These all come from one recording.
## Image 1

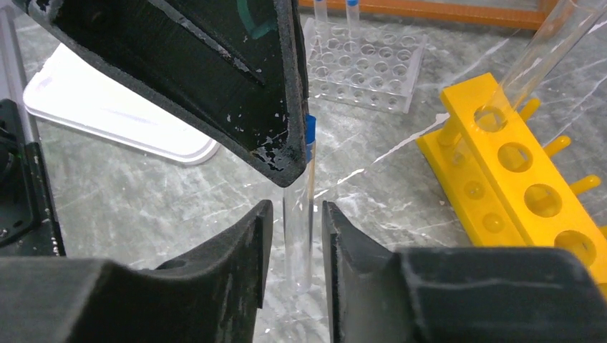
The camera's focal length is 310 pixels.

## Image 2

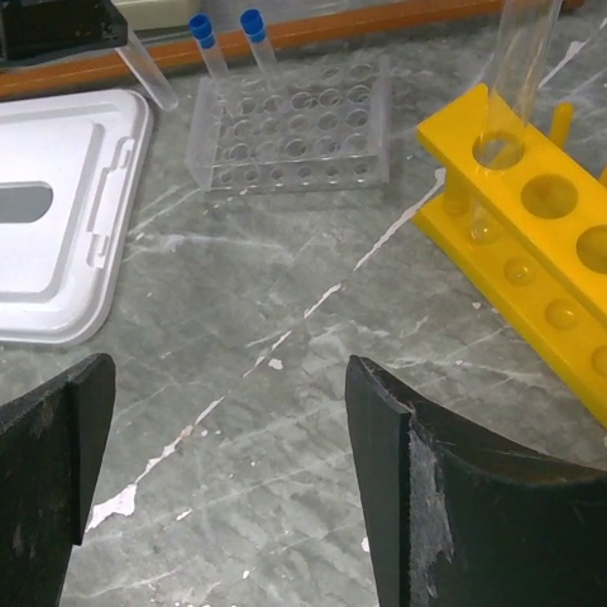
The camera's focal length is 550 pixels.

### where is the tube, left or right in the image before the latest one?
Right

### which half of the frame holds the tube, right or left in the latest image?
Left

